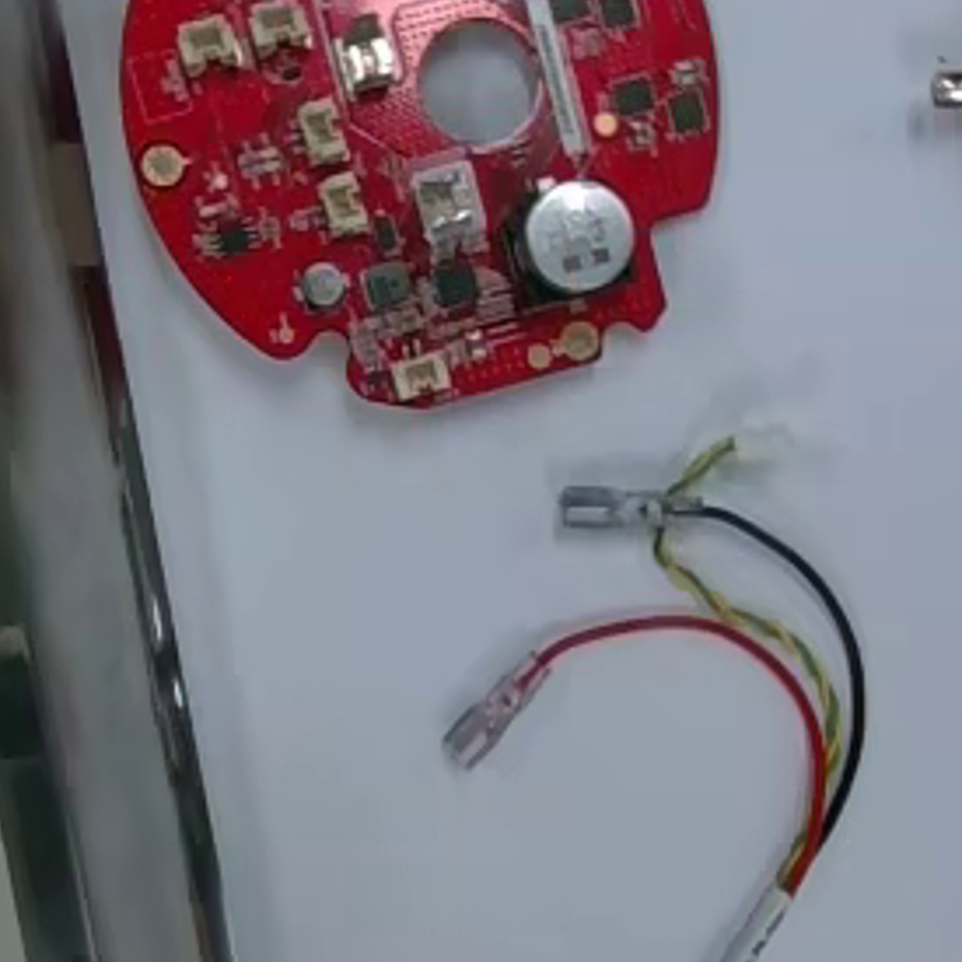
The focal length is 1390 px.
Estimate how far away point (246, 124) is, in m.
0.206
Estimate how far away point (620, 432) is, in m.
0.224
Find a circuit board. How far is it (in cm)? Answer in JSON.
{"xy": [271, 99], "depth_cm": 20.6}
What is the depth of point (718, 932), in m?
0.239
